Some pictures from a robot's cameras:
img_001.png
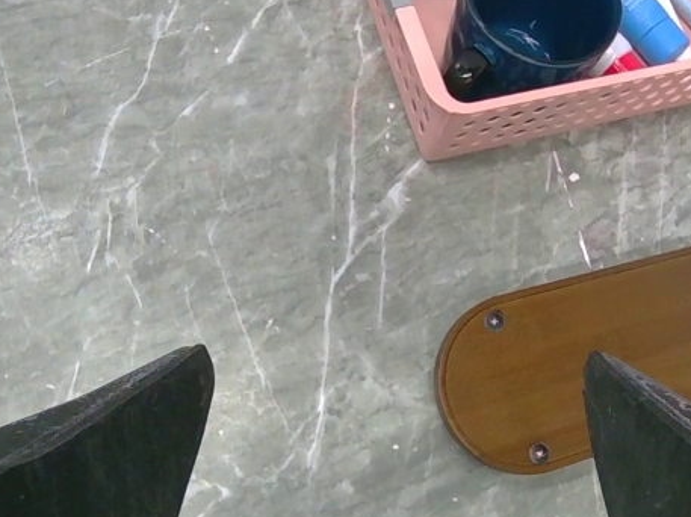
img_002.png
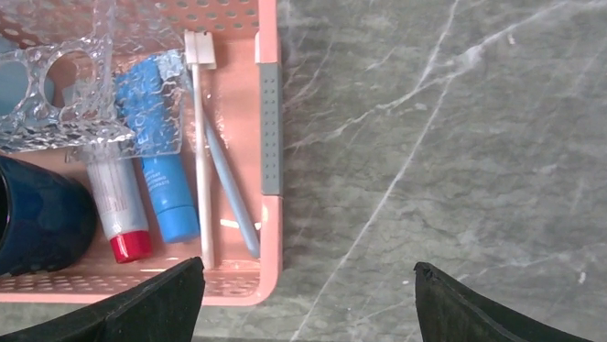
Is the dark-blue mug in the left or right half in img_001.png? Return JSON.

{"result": "right"}

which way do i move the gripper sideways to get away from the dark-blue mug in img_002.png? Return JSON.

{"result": "right"}

